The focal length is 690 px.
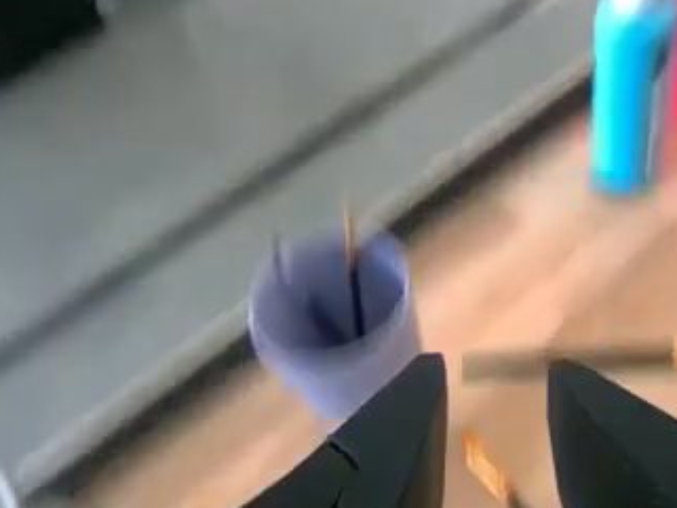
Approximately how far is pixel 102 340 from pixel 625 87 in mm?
1514

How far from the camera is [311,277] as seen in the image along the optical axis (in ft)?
1.158

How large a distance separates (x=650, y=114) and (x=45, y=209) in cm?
193.9

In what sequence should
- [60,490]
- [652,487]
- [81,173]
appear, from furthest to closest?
[81,173] > [60,490] > [652,487]

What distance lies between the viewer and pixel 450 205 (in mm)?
510

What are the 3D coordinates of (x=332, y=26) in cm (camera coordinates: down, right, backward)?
(-75.0, -1.3, -228.6)

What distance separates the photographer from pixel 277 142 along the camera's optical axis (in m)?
1.988

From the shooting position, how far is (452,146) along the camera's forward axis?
1.780 meters

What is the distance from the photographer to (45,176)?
7.114 feet

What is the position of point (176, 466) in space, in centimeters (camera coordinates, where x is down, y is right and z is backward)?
(13.2, -9.9, -43.8)

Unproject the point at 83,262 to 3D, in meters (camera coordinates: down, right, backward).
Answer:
(0.023, -0.656, -1.889)

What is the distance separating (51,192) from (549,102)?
1860mm

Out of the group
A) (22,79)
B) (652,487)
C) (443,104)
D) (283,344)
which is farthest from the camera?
(22,79)

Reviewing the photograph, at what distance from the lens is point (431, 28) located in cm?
213.7

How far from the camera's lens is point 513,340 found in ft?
1.401

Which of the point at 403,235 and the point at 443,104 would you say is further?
the point at 443,104

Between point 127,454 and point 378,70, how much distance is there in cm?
177.6

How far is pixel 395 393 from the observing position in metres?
0.090

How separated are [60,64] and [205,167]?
91.3 cm

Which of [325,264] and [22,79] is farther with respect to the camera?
[22,79]

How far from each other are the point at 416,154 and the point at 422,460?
1763mm

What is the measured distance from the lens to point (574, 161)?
0.509 m

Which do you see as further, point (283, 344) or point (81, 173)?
point (81, 173)
